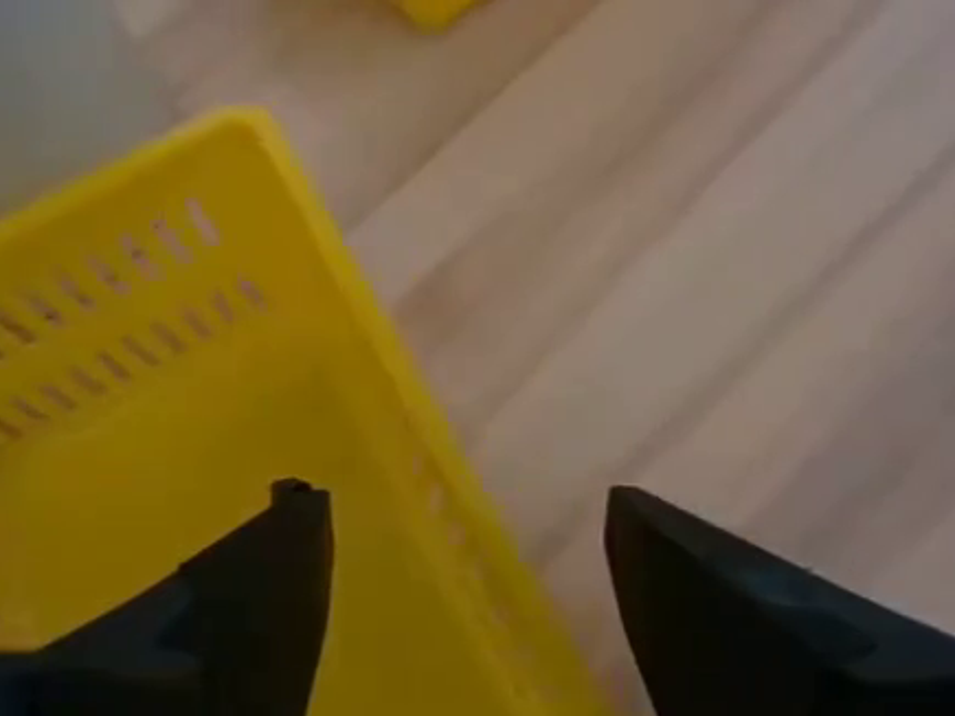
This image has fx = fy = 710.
(1) Say right or left: where are the gripper jaws relative to the yellow basket @ column 9, row 431 in the photo?
Solution: right
(2) As seen in the frame, on which horizontal side of the white plant pot @ column 5, row 97 are the fingertips?
Solution: right
(3) Should the gripper move down or up in the image to stay away from the white plant pot @ column 5, row 97?
Solution: down
(4) To get to the yellow basket @ column 9, row 431, does the white plant pot @ column 5, row 97 need to travel up or down in the frame?
Solution: down
